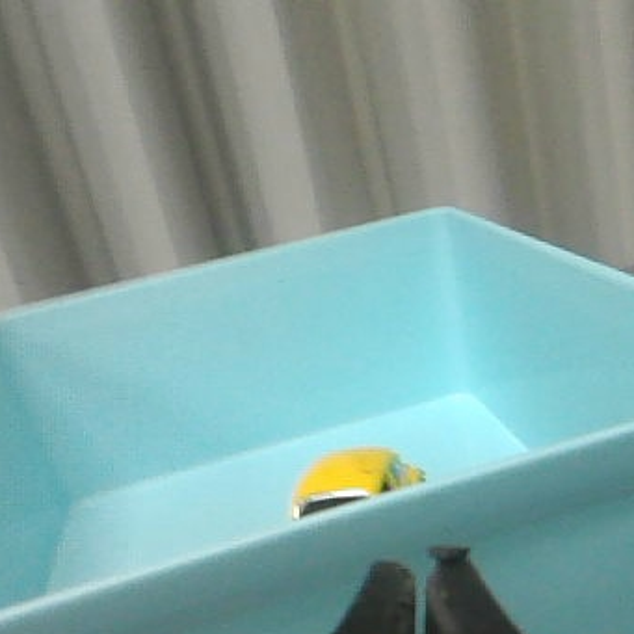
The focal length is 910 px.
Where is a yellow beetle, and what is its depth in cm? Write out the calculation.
Location: (350, 475)
Edges: (297, 491), (402, 460)
Apparent size = sqrt((402 - 297)^2 + (491 - 460)^2) = 109 px
Actual size: about 4.3 cm
Depth = focal length * actual size / apparent size = 910 * 4.3 / 109 = 35.9 cm
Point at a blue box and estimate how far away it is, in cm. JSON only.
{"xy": [82, 612], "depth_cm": 16.7}
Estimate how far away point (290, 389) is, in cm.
47.2
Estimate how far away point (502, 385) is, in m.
0.421
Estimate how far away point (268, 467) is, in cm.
45.8
